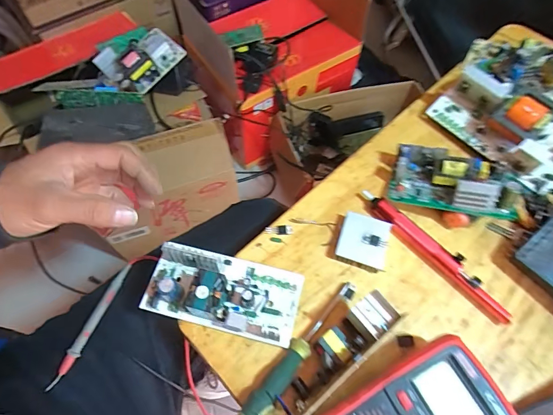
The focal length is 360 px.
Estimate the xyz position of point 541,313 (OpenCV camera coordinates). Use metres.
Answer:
(0.264, 0.106, 0.362)

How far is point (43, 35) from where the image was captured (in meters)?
0.864

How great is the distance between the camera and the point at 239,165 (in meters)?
1.071

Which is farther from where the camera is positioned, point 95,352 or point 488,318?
point 95,352

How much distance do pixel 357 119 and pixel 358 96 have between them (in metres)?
0.072

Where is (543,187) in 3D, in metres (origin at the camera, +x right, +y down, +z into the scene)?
(0.299, -0.022, 0.406)

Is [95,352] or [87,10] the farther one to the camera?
[87,10]

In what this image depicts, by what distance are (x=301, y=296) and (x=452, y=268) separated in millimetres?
155

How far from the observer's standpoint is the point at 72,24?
872 millimetres

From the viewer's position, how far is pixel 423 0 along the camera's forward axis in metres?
1.052

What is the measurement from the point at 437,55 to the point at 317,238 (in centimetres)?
105.9

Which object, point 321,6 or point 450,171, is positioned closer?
point 450,171

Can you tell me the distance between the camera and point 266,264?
381mm

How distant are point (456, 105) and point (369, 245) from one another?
0.227 meters

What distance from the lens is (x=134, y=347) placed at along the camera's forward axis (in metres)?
0.409

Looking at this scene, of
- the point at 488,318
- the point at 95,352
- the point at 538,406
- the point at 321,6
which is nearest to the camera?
the point at 538,406

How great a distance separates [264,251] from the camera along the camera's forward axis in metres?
0.387

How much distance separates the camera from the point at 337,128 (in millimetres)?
1032

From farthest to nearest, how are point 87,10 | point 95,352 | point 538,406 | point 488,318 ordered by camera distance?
point 87,10 > point 95,352 > point 488,318 > point 538,406

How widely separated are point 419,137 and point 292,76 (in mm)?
514

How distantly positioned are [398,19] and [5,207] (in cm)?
122.2

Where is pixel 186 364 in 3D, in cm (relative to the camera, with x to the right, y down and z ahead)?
(-10.6, 18.5, 42.8)

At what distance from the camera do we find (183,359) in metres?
0.428
